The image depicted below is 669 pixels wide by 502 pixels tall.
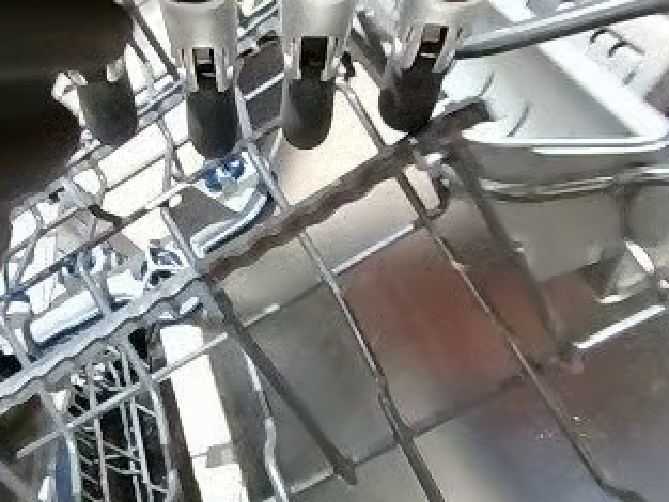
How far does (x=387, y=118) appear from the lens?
0.17 meters

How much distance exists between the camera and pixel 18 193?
0.06 metres

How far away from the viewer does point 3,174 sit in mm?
55

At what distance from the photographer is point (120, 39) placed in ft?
0.22

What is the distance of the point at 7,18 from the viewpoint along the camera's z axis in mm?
50

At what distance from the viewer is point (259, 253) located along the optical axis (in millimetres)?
174
